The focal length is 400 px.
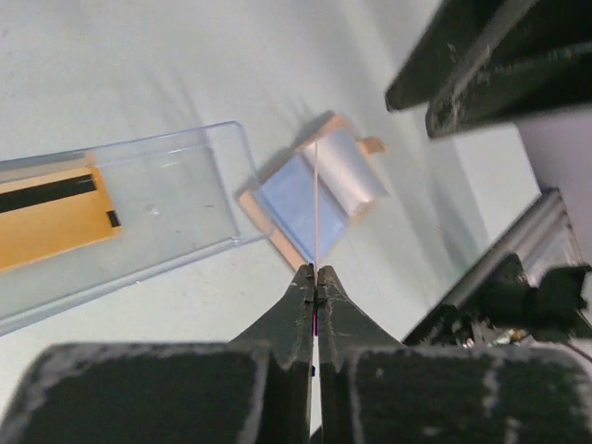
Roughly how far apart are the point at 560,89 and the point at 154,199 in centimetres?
29.1

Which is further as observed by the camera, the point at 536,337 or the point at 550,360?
the point at 536,337

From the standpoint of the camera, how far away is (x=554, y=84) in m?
0.152

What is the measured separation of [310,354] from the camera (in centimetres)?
6.9

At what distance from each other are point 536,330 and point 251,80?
44.3 cm

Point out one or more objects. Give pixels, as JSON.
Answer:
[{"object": "clear box", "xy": [195, 185]}]

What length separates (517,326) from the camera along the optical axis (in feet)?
1.638

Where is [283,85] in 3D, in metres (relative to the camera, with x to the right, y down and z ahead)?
(-0.012, -0.142, 0.415)

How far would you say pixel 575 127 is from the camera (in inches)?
25.16

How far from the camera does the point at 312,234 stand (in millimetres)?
404

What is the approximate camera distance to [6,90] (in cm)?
29.2

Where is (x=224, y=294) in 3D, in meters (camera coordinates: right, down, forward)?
(-0.063, 0.065, 0.358)

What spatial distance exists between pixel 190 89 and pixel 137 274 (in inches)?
6.61

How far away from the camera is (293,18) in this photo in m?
0.432

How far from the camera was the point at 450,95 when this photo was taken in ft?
0.518

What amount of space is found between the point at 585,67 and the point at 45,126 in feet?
1.095

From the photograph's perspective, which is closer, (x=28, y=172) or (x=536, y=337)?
(x=28, y=172)

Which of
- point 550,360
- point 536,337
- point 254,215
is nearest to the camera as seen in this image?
point 550,360
